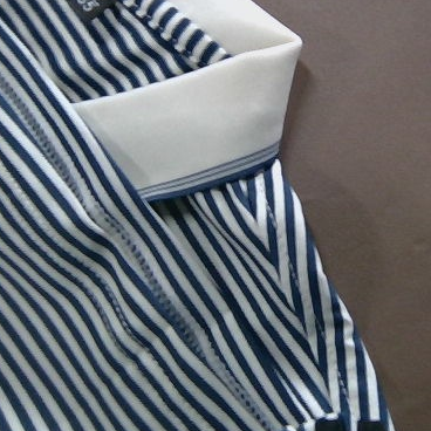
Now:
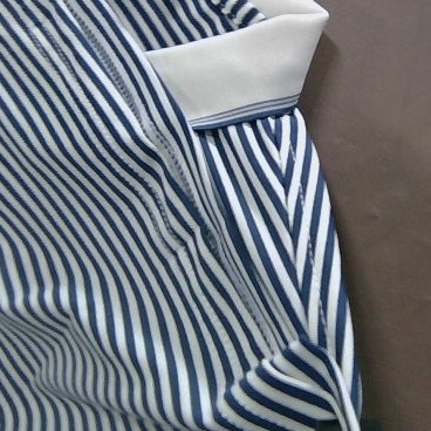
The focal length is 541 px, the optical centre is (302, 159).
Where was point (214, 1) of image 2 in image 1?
moved
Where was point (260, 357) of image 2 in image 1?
out of view
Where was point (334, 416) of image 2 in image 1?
out of view
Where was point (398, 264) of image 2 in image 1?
out of view
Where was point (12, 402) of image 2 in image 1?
out of view
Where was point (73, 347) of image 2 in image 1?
out of view
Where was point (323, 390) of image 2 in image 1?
out of view
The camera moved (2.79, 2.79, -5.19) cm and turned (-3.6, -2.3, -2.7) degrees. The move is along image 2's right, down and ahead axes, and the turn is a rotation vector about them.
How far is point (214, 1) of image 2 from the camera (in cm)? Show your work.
In image 1: it moved, so can't triangulate
Depth ≈ 23.4 cm
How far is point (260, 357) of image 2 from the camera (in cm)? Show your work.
In image 1: out of view, so can't triangulate
Depth ≈ 20.1 cm
